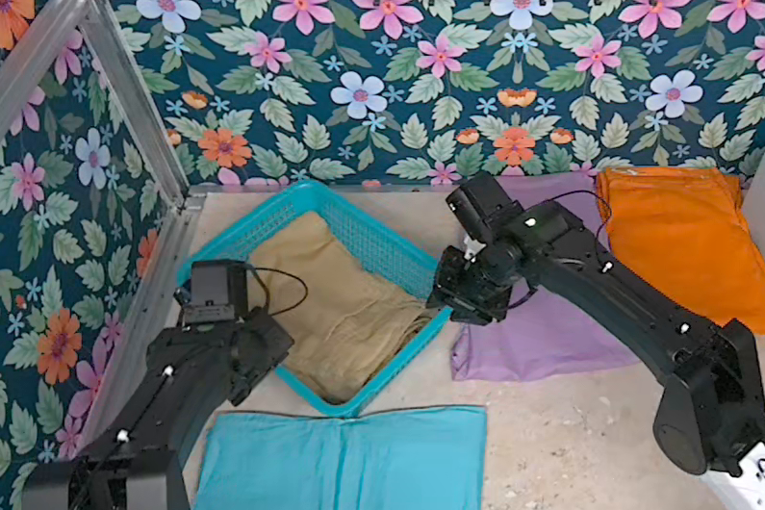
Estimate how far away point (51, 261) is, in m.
0.944
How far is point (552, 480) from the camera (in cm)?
90.5
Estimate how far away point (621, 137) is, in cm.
118.7
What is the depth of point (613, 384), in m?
1.002
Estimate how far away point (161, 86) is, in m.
1.107
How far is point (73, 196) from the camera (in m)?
0.987
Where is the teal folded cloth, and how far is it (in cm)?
(382, 508), 86.2 cm
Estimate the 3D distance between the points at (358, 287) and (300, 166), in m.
0.300
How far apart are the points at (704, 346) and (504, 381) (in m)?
0.402
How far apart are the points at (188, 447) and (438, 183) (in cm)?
77.9
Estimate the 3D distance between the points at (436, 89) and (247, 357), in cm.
59.0
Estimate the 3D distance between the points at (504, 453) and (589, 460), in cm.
11.1
